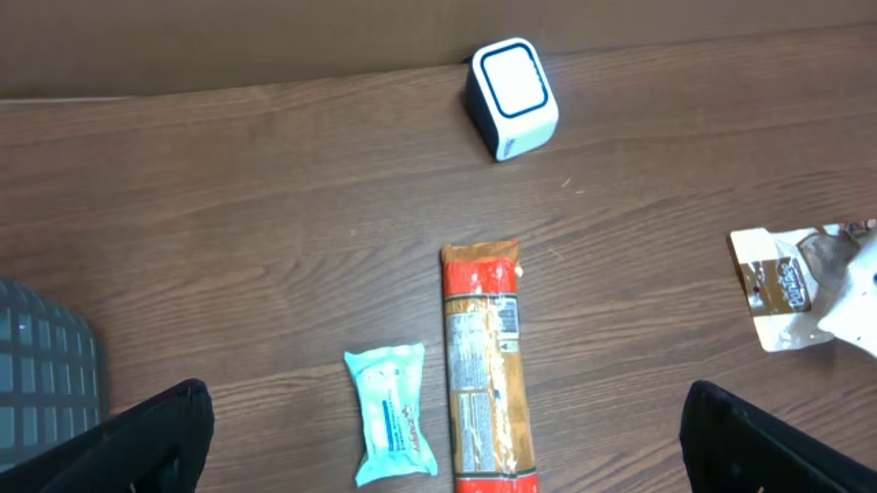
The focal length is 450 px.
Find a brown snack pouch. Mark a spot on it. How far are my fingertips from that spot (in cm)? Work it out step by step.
Where the fingertips would meet: pixel (436, 405), depth ≈ 9.5 cm
Brown snack pouch: pixel (495, 459), depth ≈ 43.6 cm
Forward = object depth - fingertip depth = 43.6 - 9.5 = 34.1 cm
Right of the fingertips ≈ 5.5 cm
Down from the fingertips ≈ 17.5 cm
Distance = √(forward² + right² + down²) = √(34.1² + 5.5² + 17.5²) = 38.7 cm
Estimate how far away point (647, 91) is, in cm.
66.7
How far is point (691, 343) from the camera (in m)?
0.541
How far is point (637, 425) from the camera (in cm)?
50.1
